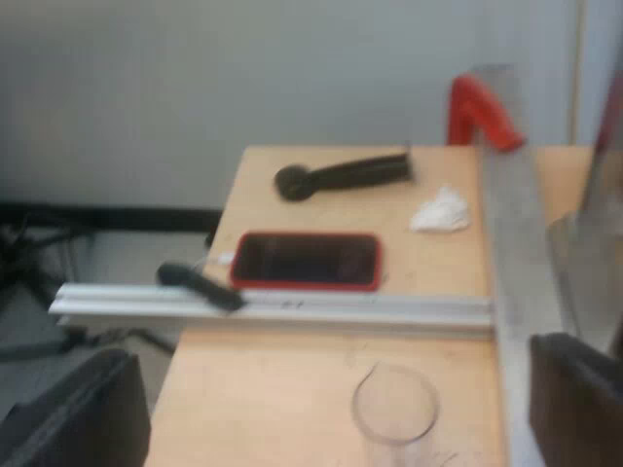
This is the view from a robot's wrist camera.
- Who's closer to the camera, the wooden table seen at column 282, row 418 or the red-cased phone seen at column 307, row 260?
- the wooden table
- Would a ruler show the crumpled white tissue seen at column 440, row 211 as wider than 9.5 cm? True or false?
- false
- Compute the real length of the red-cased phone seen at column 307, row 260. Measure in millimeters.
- 151 mm
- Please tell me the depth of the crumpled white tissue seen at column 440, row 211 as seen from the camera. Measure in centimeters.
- 61.3 cm
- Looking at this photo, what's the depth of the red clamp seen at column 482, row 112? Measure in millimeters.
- 647 mm
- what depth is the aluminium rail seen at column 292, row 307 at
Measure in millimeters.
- 533 mm
